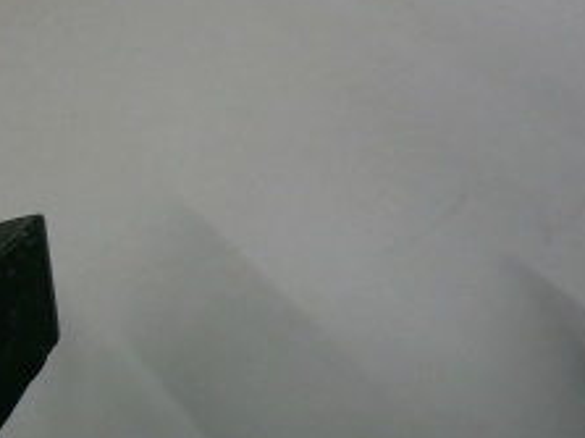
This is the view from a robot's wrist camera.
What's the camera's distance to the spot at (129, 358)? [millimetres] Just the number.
112
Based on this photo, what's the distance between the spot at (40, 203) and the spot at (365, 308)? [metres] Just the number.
0.077
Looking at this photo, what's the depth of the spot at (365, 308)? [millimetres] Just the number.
114
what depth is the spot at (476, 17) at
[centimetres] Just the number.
14.6
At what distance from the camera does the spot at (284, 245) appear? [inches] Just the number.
4.8
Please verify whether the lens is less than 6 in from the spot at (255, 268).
yes
